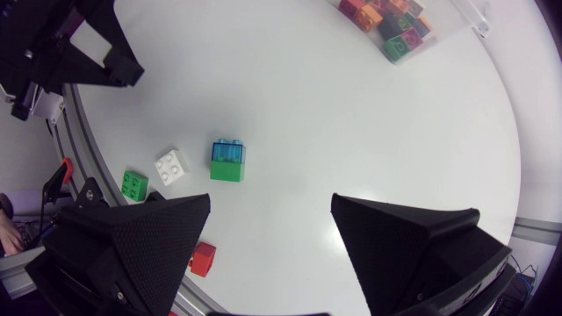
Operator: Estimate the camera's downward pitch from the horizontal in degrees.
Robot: 87
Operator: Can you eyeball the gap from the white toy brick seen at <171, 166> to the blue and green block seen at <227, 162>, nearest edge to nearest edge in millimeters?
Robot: 33
